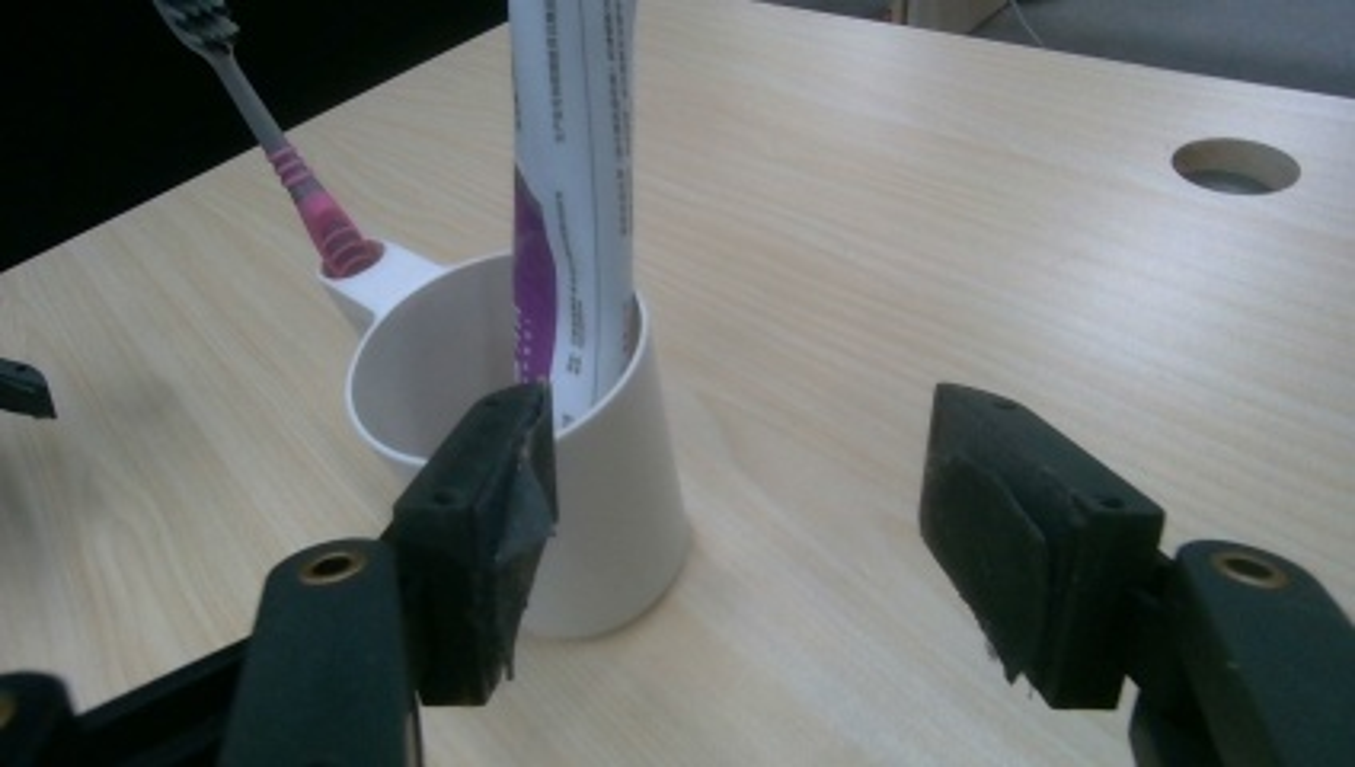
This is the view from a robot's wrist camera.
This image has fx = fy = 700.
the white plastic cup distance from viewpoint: 0.196 m
